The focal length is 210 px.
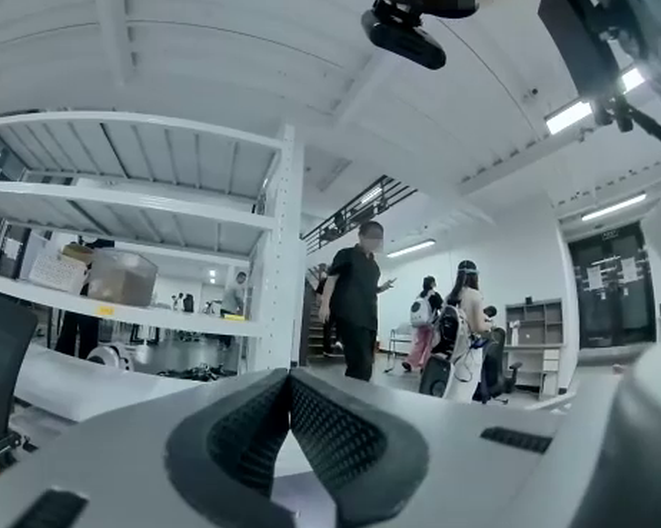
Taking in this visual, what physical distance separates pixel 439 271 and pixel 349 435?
458.3 cm

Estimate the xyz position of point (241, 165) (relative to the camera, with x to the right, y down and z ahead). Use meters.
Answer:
(-0.480, -0.559, 1.072)

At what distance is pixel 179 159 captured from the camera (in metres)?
0.948

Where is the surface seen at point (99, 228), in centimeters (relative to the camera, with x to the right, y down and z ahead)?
(-129.1, -21.9, 79.5)

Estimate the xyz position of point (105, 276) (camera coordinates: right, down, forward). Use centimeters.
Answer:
(-97.7, 5.4, 63.5)

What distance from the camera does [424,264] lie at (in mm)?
4423

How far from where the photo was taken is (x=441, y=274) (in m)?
4.097

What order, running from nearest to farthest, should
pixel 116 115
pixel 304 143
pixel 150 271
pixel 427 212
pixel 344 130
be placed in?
1. pixel 116 115
2. pixel 150 271
3. pixel 304 143
4. pixel 344 130
5. pixel 427 212

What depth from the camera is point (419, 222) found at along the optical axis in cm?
386.9

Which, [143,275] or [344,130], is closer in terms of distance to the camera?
[143,275]

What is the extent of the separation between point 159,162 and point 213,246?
0.610m

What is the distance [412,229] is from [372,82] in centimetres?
317.5

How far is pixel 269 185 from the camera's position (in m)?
1.057

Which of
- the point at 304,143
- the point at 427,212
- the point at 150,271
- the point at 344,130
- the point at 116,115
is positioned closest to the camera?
the point at 116,115

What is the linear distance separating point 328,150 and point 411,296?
353.8 cm

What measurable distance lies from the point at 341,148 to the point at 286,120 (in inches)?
22.00

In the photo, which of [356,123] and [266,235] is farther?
[356,123]

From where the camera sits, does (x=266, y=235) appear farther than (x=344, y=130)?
No

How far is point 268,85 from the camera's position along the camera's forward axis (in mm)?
1471

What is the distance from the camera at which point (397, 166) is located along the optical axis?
2214 millimetres

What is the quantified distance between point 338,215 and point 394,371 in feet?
12.827

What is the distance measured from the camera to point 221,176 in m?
1.151

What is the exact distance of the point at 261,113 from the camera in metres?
1.532
